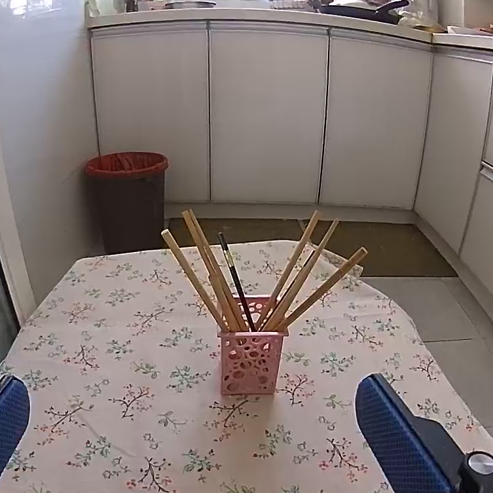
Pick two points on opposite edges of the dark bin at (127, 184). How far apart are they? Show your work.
Actual size ≈ 21.7 cm
Edge pixels: (94, 205), (163, 198)
Apparent size = sqrt((163 - 94)^2 + (205 - 198)^2) = 69 px
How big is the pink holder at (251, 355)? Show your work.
Actual size ≈ 6.8 cm
Edge pixels: (221, 364), (279, 363)
Apparent size = sqrt((279 - 221)^2 + (364 - 363)^2) = 58 px
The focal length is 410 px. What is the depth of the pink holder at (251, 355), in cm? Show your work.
Depth = focal length * actual size / apparent size = 410 * 6.8 / 58 = 48.1 cm
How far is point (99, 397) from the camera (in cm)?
47.8
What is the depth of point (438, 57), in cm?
108.2
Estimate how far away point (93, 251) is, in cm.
136.1
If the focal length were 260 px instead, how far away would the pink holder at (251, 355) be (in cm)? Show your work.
Depth = focal length * actual size / apparent size = 260 * 6.8 / 58 = 30.5 cm
